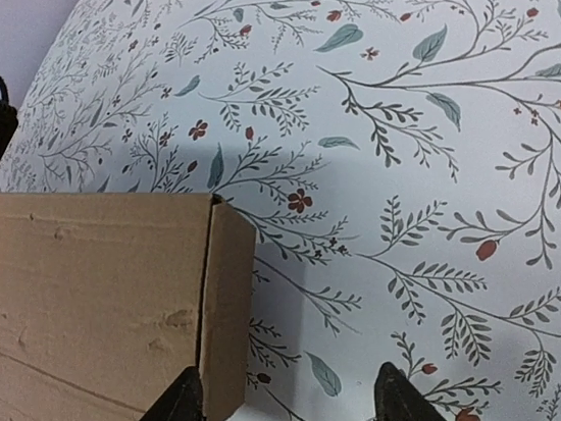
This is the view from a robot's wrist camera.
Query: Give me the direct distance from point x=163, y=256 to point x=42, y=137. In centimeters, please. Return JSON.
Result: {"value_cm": 43.5}
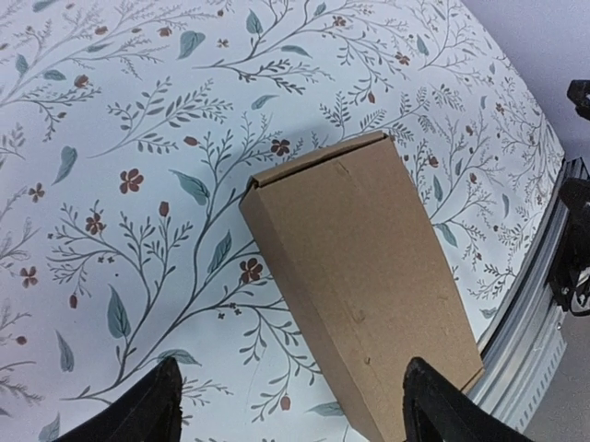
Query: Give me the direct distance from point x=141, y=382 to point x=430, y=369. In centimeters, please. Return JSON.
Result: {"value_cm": 8.4}
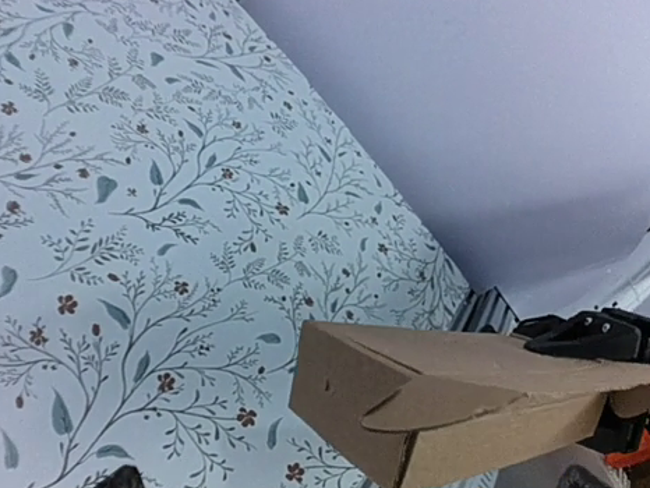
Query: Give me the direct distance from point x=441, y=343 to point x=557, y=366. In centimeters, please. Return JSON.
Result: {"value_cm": 7.5}
